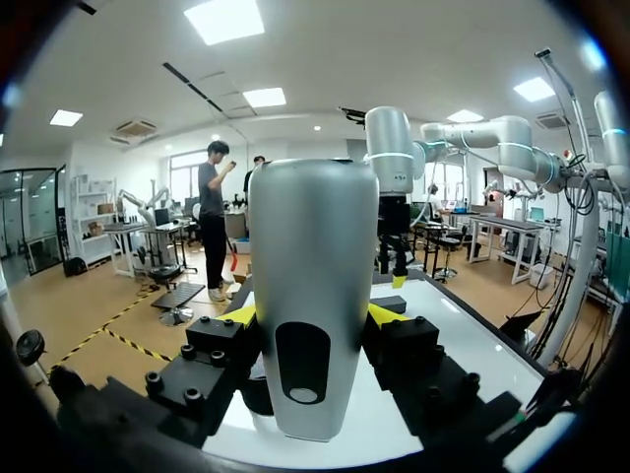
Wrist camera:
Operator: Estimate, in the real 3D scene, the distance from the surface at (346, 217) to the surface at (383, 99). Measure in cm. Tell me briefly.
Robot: The distance of the surface at (346, 217) from the surface at (383, 99) is about 367.7 cm.
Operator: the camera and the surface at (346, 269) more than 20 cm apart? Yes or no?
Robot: no
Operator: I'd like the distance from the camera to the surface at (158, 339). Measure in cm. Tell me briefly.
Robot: The camera is separated from the surface at (158, 339) by 118.3 cm.
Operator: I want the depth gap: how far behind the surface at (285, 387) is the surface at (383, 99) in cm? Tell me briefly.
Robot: The difference in camera distance, the surface at (383, 99) minus the surface at (285, 387), is 273.9 cm.
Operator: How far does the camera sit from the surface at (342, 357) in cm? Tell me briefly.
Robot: The depth of the surface at (342, 357) is 8.3 cm.
